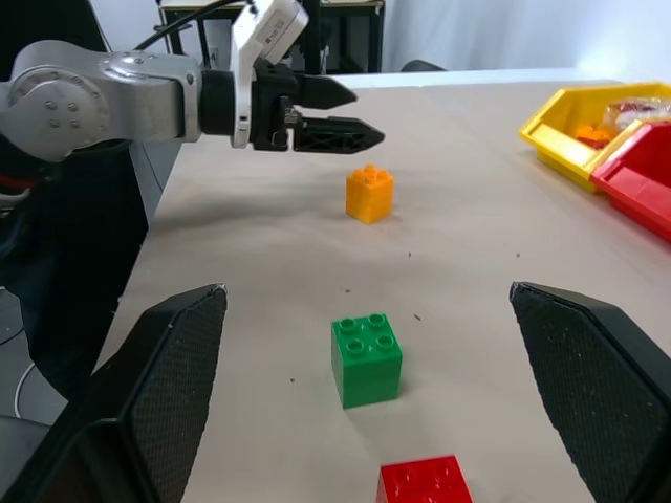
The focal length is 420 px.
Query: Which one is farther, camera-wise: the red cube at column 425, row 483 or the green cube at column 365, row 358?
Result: green cube
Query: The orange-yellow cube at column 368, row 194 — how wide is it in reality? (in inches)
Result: 1.7
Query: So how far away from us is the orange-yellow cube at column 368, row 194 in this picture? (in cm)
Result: 34.9
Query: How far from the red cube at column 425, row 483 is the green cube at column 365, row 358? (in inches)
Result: 2.4
